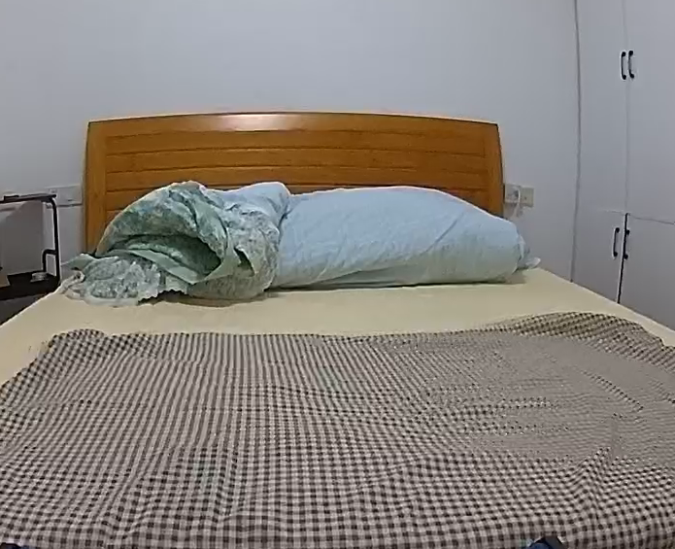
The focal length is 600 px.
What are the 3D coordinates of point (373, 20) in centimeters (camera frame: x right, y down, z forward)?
(16.8, -108.5, 239.1)

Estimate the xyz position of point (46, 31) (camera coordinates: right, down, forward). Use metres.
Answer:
(-1.160, -1.059, 2.134)

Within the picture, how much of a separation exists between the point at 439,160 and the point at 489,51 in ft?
1.928

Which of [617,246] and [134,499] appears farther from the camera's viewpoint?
[617,246]

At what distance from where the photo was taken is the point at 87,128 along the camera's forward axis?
221.4 centimetres

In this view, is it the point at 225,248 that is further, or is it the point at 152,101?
the point at 152,101

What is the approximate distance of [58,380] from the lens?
91.7 cm

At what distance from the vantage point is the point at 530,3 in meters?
2.498

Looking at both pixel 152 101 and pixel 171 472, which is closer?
pixel 171 472

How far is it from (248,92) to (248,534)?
208.8 cm

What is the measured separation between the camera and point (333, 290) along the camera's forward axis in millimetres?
1748

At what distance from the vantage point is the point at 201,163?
226.6 cm

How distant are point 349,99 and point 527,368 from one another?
1.659m

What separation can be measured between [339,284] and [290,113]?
2.903 ft

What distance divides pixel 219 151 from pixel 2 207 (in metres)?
0.872

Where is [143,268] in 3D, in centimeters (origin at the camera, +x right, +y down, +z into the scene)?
(-50.9, -2.4, 152.4)

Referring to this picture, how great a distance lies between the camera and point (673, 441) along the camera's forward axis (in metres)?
0.747

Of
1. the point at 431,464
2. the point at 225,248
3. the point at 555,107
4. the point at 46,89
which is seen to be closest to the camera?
the point at 431,464

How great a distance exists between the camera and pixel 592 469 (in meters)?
0.650

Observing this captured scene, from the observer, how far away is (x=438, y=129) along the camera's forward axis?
8.056 feet

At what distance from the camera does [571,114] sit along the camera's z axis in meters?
2.605

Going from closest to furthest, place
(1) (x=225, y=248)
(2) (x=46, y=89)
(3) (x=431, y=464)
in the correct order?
(3) (x=431, y=464)
(1) (x=225, y=248)
(2) (x=46, y=89)

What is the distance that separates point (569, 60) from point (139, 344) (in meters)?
2.392
